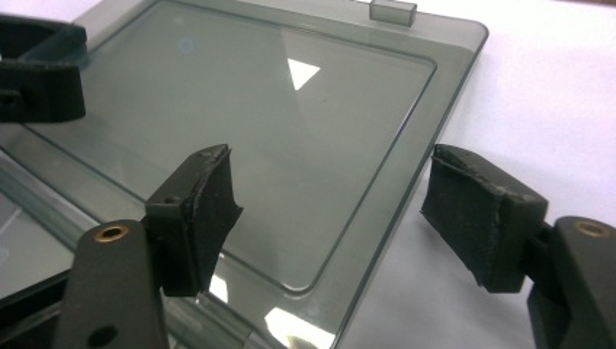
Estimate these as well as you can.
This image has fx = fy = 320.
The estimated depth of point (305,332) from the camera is 10.0 centimetres.
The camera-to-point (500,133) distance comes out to 11.5 centimetres.
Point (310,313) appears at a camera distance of 10.2 centimetres.
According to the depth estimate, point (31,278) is 12.2 centimetres from the camera.
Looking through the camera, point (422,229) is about 10.7 centimetres away.
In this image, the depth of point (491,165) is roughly 7.8 centimetres.
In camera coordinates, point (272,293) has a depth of 10.7 centimetres.
